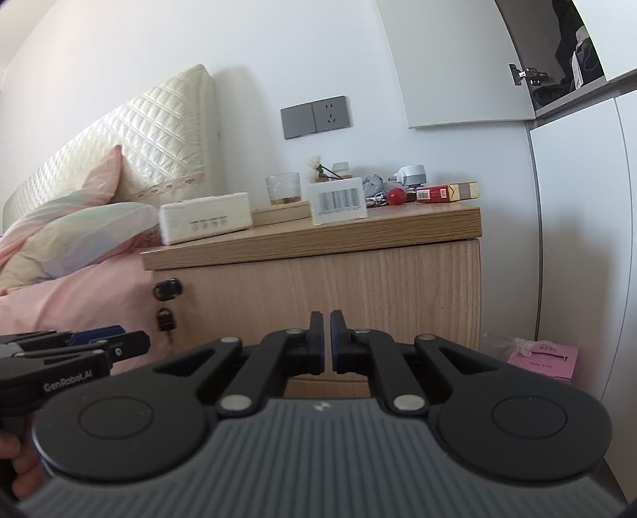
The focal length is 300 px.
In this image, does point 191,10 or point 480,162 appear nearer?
point 480,162

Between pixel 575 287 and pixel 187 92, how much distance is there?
3.536ft

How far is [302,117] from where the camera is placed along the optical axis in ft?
2.360

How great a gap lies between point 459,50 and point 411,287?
68.2cm

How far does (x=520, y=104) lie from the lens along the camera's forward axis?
0.566m

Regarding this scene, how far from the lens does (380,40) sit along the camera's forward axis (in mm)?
635

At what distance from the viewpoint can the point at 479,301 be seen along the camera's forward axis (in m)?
0.245

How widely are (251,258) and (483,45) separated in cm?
77.2

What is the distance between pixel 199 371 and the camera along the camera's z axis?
0.218 feet

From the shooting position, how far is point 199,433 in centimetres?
4.4

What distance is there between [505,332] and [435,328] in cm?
63.2

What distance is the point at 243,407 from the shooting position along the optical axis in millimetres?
54

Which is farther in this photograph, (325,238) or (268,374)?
(325,238)

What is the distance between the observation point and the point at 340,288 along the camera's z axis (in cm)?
28.2

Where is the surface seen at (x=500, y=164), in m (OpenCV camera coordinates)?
(0.451, -0.210, 0.636)

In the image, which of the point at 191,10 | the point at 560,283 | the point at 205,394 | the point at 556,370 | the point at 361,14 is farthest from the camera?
the point at 191,10

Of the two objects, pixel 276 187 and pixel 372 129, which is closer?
pixel 276 187

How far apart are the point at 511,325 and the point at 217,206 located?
801 millimetres

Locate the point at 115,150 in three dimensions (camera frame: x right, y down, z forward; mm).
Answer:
(-621, -290, 689)

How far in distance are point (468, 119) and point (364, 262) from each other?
57.1 centimetres

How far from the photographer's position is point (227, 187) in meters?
0.792

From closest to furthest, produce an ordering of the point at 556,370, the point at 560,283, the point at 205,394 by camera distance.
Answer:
the point at 205,394
the point at 556,370
the point at 560,283

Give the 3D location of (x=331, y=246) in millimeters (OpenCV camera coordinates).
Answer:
(7, 0, 269)
